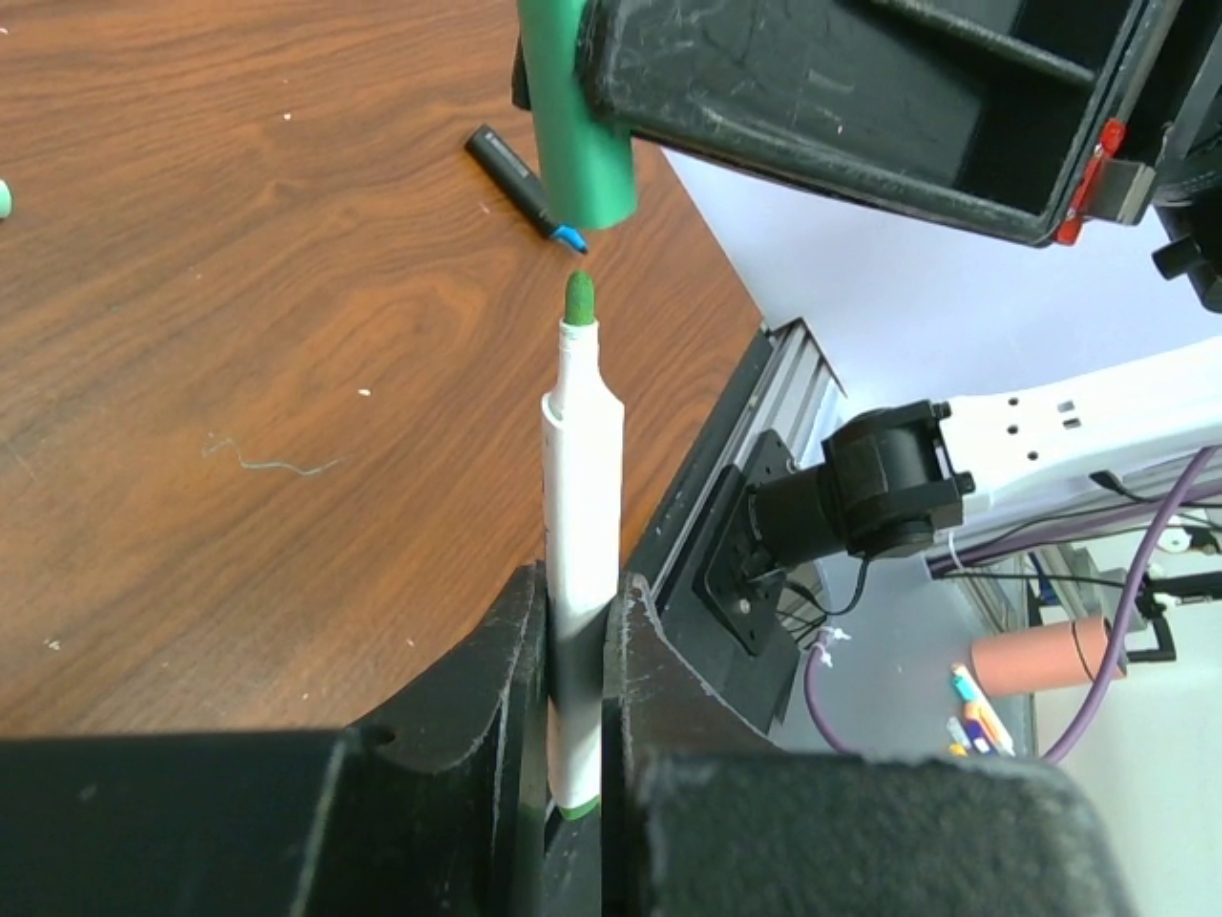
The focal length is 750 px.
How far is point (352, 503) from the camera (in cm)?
30.6
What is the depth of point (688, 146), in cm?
9.2
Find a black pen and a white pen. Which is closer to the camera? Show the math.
Black pen: pixel (520, 176), depth ≈ 45.1 cm
White pen: pixel (583, 478), depth ≈ 11.2 cm
Comparison: 11.2 < 45.1
Closer: white pen
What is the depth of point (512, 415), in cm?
39.6
